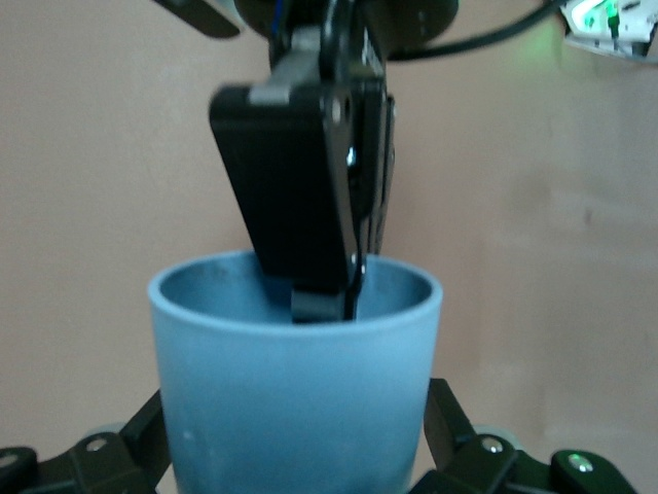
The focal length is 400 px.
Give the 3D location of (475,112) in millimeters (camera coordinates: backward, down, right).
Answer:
(-559, -195, 202)

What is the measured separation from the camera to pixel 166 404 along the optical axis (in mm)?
99

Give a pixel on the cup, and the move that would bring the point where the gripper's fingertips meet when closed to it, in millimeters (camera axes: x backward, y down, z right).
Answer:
(298,391), offset (81, -33, 3)

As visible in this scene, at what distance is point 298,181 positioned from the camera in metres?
0.09

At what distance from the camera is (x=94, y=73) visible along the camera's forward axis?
428 millimetres

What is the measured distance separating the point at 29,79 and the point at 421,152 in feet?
1.48

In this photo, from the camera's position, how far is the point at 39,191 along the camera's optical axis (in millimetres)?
406

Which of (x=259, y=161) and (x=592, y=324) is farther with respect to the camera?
(x=592, y=324)

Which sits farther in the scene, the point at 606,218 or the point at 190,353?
the point at 606,218

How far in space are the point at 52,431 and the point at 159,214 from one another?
241mm

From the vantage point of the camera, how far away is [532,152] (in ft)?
1.91

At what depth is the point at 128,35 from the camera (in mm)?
441

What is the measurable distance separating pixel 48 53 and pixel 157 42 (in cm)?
11.0

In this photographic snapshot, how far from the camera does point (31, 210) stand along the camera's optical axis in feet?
1.32

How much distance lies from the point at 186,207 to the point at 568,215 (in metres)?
0.54

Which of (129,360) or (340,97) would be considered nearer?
(340,97)

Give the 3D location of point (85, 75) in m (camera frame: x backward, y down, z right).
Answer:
(-0.426, -0.190, -0.266)

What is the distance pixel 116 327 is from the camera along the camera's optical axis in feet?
1.37
